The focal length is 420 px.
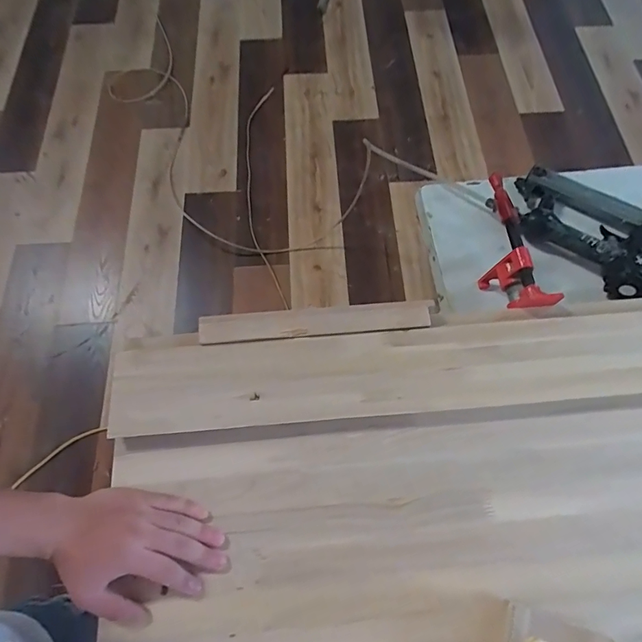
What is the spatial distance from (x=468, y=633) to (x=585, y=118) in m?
2.033

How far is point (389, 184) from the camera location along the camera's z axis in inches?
65.57

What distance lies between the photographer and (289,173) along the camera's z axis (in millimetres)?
1723

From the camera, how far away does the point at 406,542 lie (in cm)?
43.3

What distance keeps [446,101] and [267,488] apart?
1.948m

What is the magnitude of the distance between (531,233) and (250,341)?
0.475 metres

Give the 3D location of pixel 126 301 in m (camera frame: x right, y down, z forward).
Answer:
(-0.661, -0.066, 1.429)

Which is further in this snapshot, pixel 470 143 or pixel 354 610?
pixel 470 143

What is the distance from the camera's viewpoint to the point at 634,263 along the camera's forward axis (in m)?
0.581

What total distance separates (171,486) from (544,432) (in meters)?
0.410

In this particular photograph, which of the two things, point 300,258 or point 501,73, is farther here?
point 501,73

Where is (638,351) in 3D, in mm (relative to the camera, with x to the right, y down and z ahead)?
(370, 36, 489)

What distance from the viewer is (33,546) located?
0.373 meters

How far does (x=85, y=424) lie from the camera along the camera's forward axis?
4.105 feet

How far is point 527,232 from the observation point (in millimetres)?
660

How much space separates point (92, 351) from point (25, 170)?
762mm

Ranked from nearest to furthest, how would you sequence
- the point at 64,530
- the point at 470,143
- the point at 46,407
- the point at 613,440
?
the point at 64,530 < the point at 613,440 < the point at 46,407 < the point at 470,143

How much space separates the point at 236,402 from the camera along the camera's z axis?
46.5 cm

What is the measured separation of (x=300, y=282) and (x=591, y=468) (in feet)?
3.821

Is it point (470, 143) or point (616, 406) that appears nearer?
point (616, 406)

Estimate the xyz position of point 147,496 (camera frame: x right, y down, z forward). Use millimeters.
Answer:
(-177, 179, 429)

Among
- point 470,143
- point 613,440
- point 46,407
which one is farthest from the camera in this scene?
point 470,143

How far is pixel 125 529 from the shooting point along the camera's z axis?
402 millimetres
